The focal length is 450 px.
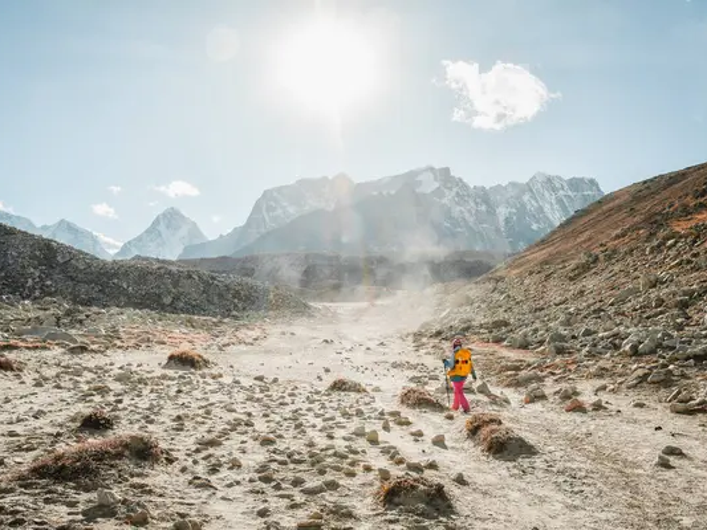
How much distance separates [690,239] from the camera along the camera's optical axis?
31.4 m

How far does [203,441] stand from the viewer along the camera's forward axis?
10019mm

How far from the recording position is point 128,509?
21.2 ft

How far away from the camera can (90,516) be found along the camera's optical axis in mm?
6207

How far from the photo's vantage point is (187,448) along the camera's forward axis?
382 inches

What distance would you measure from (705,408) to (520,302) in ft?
96.8

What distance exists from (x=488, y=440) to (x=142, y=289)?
166ft

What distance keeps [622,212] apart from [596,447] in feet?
202

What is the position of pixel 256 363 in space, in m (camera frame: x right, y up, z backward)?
(-5.76, -5.88, -26.66)

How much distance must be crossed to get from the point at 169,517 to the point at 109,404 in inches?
303

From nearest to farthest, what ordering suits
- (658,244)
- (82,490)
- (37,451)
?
(82,490) → (37,451) → (658,244)

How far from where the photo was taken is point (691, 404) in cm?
1205

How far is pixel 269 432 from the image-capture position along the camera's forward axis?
11.4m

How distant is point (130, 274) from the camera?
178ft

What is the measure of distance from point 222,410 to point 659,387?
44.2 feet

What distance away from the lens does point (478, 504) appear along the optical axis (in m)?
7.55

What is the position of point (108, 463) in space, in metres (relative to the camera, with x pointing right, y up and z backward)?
(-4.33, -3.50, -7.86)

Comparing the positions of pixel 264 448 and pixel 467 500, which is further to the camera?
pixel 264 448

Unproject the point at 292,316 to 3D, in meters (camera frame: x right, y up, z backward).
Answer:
(-8.93, -7.48, -65.62)

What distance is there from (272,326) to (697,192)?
47.1 meters

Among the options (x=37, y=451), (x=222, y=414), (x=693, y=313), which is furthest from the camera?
(x=693, y=313)

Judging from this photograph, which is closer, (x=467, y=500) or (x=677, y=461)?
(x=467, y=500)

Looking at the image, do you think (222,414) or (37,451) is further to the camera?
(222,414)
